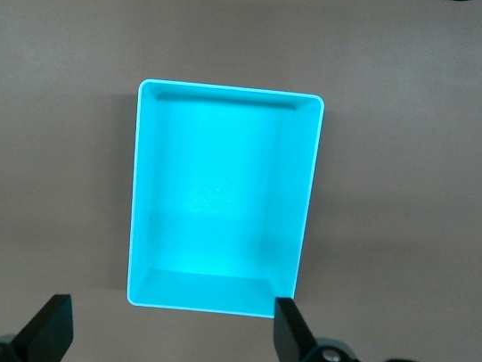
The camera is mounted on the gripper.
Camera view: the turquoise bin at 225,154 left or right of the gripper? right
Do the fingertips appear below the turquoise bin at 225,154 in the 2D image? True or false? true
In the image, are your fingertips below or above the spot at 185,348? above
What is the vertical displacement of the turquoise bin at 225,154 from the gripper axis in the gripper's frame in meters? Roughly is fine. 0.05 m up
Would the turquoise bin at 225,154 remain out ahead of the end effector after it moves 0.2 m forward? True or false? true
